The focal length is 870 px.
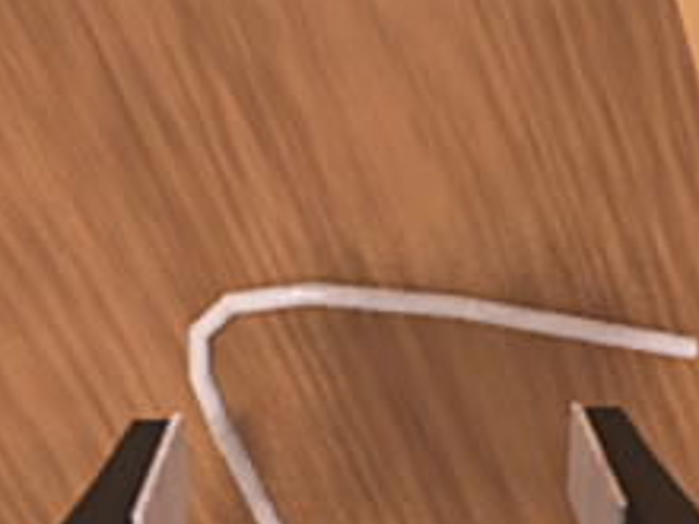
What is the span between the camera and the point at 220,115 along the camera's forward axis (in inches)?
6.12

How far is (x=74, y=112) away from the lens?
155mm

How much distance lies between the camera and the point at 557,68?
15.3 cm

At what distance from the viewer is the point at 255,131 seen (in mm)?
156

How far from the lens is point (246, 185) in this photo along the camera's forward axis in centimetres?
16.0

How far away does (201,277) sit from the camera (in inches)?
6.53

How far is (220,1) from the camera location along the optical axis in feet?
0.487
